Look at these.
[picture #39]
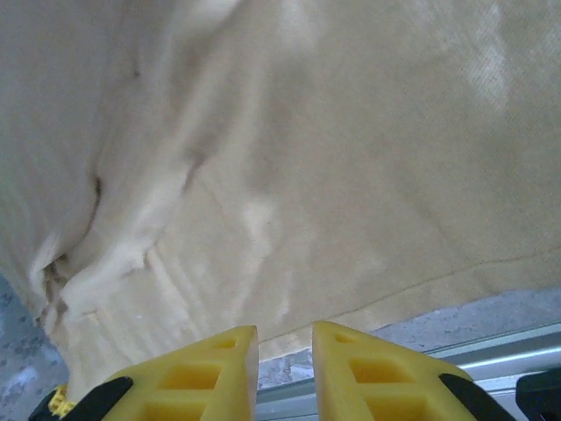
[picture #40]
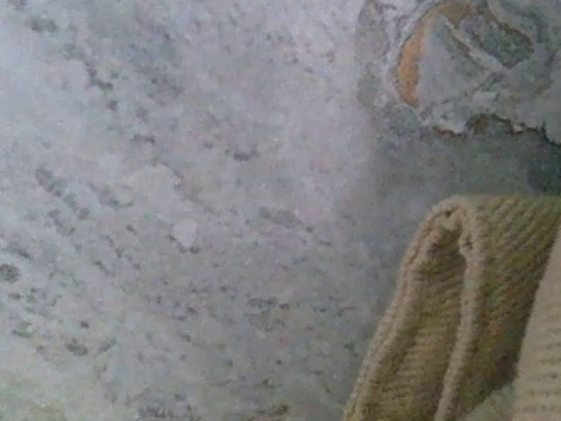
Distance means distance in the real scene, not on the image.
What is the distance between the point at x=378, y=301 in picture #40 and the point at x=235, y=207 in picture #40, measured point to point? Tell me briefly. approx 2.4 cm
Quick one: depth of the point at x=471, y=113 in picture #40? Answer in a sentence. The camera is 8.8 cm from the point at x=471, y=113 in picture #40.
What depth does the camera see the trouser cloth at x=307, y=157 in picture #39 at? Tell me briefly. Maybe 17.7 cm.
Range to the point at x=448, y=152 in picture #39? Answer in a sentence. It's roughly 13.9 cm from the lens.
